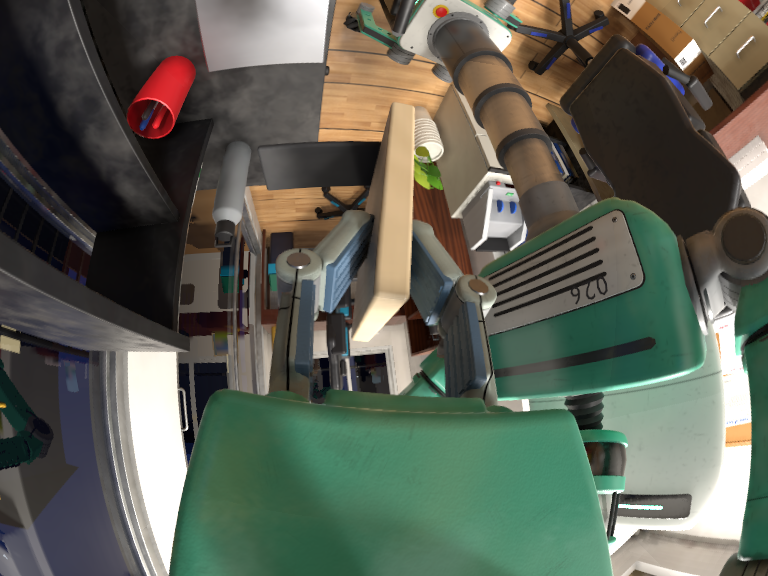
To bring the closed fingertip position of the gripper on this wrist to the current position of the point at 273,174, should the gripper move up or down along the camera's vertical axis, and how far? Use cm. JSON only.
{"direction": "up", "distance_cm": 5.1}

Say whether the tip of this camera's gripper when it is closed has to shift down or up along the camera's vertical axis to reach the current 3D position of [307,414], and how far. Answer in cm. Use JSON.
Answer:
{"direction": "down", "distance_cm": 3.6}

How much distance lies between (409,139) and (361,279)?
7.4 centimetres

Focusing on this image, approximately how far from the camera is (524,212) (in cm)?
47.4

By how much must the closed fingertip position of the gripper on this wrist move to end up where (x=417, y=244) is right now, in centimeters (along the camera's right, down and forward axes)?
(1.3, 0.0, -1.1)

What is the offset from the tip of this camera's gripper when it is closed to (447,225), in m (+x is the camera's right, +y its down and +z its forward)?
(0.358, -0.336, 1.496)

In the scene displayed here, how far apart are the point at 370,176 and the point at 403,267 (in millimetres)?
104

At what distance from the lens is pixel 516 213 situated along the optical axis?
3.898 feet

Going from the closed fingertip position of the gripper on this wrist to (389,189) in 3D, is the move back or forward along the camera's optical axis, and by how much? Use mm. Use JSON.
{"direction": "back", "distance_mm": 20}

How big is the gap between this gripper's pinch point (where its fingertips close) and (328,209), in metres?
2.22

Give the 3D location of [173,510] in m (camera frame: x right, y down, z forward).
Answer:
(-0.497, 0.526, 0.431)

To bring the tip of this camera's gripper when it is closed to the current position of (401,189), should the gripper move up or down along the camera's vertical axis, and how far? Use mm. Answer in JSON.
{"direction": "up", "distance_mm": 20}

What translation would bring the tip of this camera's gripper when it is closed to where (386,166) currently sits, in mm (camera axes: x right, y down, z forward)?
(1, -31, -16)

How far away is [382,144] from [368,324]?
3.57 inches

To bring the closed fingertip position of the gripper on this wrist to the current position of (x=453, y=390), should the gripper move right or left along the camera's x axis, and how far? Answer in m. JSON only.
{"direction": "right", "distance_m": 0.020}

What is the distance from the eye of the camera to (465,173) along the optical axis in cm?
120.2

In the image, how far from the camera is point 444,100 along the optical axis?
129.3cm

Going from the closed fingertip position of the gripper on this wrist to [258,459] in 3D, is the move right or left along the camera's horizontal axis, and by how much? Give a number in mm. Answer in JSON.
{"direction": "left", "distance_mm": 18}

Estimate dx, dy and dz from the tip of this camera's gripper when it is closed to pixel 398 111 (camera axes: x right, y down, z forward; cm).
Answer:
(0.7, -6.6, -0.4)

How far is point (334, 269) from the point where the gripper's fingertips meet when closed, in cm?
3.8
